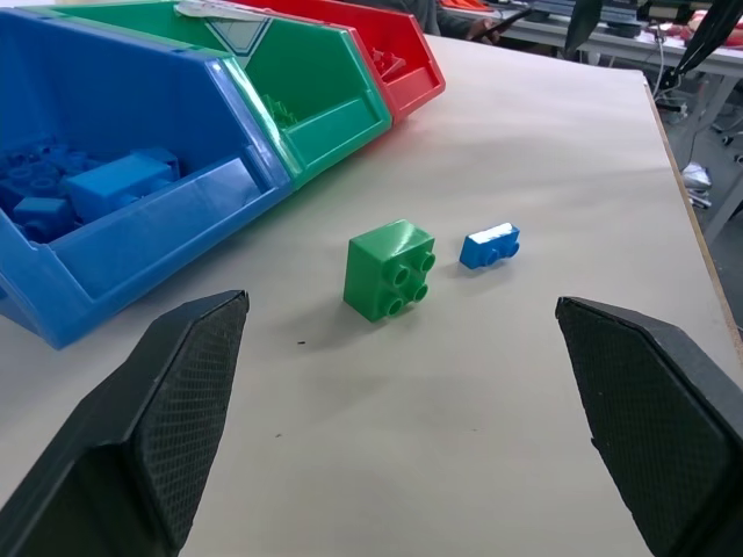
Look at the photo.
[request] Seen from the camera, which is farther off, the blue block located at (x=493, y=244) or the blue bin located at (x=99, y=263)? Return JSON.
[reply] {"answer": "blue block"}
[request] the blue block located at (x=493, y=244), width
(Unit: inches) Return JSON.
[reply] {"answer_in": 0.7}
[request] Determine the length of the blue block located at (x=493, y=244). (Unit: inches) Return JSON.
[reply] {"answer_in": 1.3}
